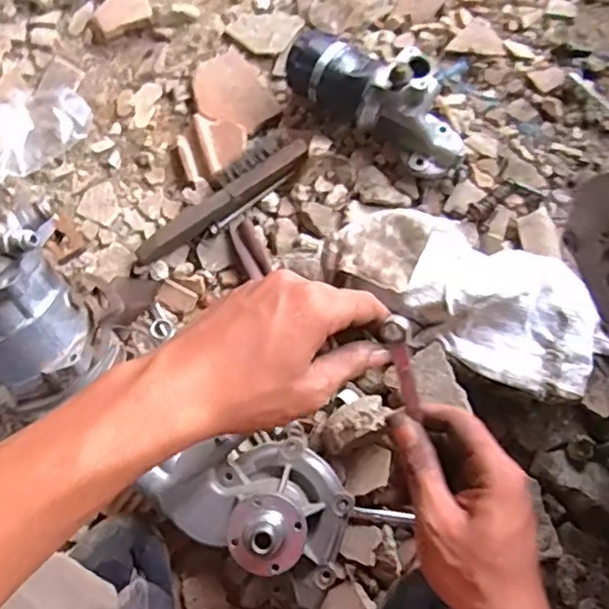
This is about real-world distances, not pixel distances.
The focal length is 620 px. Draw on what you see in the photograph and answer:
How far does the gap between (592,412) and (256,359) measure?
52.0 cm

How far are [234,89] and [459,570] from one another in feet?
2.10

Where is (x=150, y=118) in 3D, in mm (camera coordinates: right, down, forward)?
(-193, -233, 775)

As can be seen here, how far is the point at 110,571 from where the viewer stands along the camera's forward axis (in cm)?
63.2

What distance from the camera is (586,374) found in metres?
0.65

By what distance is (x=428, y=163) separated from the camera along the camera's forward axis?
0.73m

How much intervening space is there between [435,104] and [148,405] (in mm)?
630

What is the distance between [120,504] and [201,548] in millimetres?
99

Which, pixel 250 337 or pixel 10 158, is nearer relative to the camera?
pixel 250 337

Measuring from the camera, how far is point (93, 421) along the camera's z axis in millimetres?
269

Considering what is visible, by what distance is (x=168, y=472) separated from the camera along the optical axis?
2.049 feet

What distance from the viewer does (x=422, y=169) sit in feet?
2.42

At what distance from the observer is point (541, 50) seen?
800 millimetres

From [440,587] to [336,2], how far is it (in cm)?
72.4

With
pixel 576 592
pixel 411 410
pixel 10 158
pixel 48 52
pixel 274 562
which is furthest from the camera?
pixel 48 52

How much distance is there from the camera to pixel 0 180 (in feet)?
2.35

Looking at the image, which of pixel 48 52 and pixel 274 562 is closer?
pixel 274 562

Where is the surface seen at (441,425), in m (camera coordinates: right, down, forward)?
(0.081, 0.071, 0.365)

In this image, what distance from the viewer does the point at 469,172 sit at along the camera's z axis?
753 mm

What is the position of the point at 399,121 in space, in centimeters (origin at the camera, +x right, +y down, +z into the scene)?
(11.0, -21.2, 71.6)

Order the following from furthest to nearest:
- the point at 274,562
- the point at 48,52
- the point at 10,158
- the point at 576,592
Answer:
the point at 48,52 > the point at 10,158 > the point at 576,592 > the point at 274,562

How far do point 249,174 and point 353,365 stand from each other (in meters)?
0.44

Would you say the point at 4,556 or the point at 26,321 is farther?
the point at 26,321
